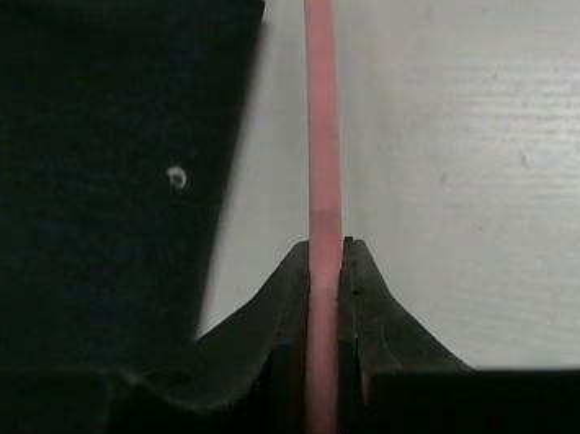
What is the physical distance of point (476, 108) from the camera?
0.248 m

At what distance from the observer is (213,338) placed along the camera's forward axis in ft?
0.309

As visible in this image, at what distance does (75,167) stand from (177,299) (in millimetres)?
70

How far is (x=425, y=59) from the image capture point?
25.8 cm

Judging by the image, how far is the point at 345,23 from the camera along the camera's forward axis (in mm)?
271

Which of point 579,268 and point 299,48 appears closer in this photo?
point 579,268

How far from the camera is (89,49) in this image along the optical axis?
0.274m

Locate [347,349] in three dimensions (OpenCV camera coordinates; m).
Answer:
(0.008, 0.018, 0.088)

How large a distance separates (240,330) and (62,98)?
20.9 centimetres

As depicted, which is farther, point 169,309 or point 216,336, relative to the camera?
point 169,309

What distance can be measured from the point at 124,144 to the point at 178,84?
1.26 inches

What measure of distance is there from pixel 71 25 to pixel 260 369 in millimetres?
238

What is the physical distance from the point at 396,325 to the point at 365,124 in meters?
0.175

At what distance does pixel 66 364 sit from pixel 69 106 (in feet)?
0.337

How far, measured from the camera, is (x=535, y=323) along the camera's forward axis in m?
0.229

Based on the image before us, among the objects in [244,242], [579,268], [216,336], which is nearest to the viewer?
[216,336]

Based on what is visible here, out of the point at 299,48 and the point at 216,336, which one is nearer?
the point at 216,336

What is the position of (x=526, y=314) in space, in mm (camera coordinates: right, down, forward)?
(86, 35, 230)

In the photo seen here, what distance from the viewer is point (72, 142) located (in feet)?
0.886

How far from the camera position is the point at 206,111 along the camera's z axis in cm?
25.3

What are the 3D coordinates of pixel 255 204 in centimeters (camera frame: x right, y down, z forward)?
(-1.4, -0.5, 26.9)

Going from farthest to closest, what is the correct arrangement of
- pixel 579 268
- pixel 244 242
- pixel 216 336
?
pixel 244 242 > pixel 579 268 > pixel 216 336

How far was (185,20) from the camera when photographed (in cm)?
26.4
